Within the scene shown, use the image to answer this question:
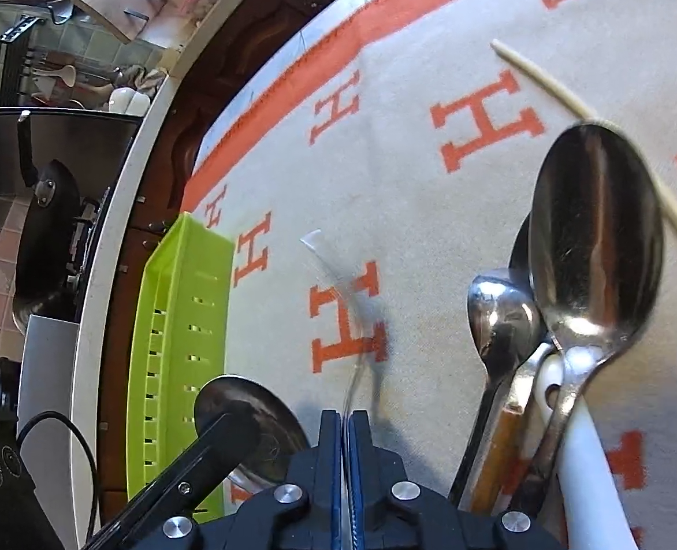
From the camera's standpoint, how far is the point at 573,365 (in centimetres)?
7.1

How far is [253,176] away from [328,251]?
0.136 meters

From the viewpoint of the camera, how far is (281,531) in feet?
0.199

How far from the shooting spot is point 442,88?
0.147 meters

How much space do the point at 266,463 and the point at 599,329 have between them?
12.6 centimetres

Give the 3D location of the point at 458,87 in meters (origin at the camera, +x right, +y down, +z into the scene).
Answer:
(0.054, -0.088, 0.140)

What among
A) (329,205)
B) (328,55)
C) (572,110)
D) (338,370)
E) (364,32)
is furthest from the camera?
(328,55)

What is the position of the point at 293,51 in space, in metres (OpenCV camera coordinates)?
(-0.048, -0.249, 0.332)

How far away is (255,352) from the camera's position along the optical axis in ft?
0.626

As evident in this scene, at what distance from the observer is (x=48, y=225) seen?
1.738ft

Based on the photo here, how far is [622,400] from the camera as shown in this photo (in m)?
0.064

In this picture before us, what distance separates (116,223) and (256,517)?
549 mm

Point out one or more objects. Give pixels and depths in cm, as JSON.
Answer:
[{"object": "blurred fork", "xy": [354, 309], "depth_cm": 14.5}]

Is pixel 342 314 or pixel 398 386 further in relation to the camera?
pixel 342 314

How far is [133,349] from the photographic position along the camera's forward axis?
274 mm

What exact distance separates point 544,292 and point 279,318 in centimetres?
13.3

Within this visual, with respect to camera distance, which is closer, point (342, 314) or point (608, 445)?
point (608, 445)

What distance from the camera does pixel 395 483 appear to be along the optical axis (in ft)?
0.239
